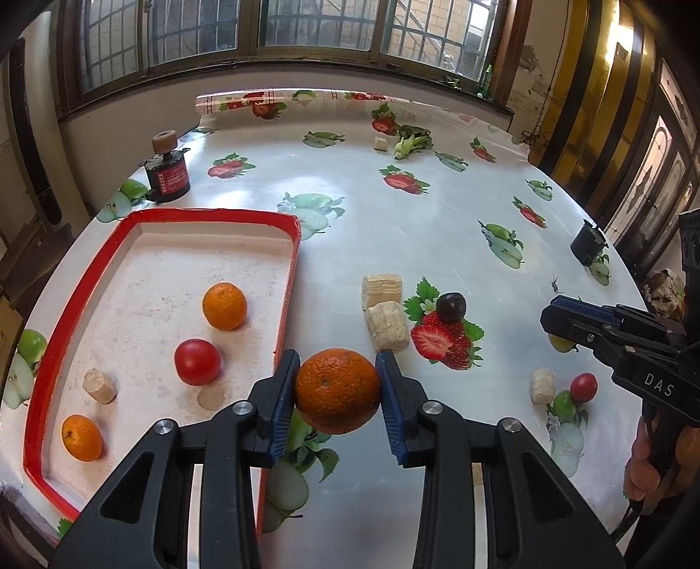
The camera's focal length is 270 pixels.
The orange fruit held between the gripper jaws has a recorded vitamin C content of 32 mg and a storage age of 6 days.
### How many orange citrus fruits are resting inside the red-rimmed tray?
There are two orange citrus fruits inside the tray.

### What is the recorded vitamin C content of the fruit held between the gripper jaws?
32 mg

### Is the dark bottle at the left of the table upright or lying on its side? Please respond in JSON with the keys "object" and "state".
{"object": "dark bottle", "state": "upright"}

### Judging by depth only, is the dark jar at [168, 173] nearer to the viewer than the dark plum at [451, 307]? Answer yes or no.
No.

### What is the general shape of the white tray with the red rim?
The tray is rectangular.

